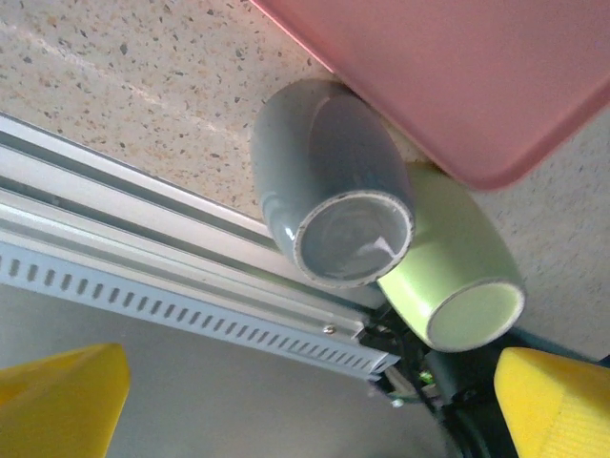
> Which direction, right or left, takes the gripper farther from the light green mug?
Left
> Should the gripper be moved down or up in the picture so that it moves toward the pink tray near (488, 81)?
Up
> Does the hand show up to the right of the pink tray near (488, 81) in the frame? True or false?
False
